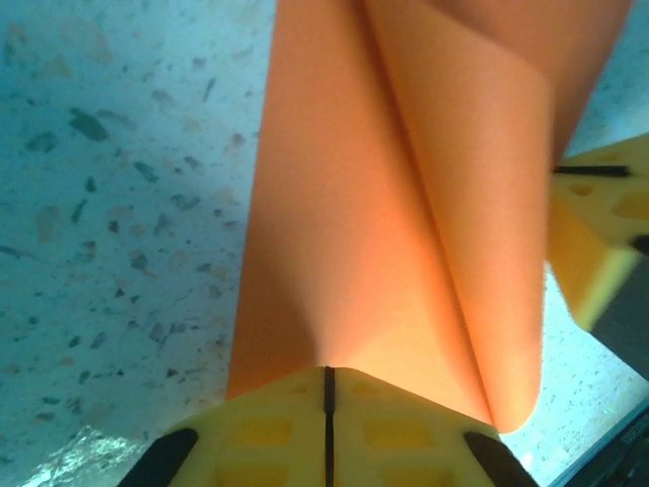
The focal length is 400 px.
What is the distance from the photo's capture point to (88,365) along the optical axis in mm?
65

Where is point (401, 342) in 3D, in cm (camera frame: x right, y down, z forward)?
(2.0, 2.6, 10.4)

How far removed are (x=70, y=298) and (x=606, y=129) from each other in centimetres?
15.6

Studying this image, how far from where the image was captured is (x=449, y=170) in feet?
0.27

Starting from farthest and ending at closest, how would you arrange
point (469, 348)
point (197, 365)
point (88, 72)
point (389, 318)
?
1. point (469, 348)
2. point (389, 318)
3. point (197, 365)
4. point (88, 72)

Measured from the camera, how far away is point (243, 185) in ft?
0.22

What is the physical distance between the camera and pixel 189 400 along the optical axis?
0.260 ft

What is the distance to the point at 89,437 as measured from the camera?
7.0 centimetres

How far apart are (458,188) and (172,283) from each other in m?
0.06

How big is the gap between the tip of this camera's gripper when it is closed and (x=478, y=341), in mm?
47

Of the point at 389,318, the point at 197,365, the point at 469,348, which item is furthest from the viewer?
the point at 469,348

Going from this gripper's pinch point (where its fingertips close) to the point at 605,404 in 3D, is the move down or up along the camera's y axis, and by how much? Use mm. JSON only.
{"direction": "down", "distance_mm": 77}

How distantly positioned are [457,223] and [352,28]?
0.152 ft

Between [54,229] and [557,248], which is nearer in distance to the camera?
[54,229]

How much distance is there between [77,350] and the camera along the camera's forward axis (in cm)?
6.4

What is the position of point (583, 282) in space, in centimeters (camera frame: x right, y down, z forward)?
(6.3, 1.0, 9.5)

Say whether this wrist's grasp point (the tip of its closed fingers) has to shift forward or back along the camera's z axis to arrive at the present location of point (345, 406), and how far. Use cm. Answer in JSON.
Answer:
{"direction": "back", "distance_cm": 2.3}

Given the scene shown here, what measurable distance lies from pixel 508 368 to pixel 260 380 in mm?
77

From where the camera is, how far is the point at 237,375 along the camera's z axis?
3.27 inches

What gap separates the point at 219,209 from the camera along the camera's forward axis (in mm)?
68

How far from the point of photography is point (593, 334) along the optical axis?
0.334 ft

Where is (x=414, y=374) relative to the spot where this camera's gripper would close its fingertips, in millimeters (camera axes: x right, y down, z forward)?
(25, 4, 21)

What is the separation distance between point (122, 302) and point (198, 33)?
0.04 meters

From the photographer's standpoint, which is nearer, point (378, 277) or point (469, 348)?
point (378, 277)

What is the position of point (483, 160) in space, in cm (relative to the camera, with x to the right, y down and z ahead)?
(3.2, -1.7, 8.0)

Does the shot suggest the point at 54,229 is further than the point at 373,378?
No
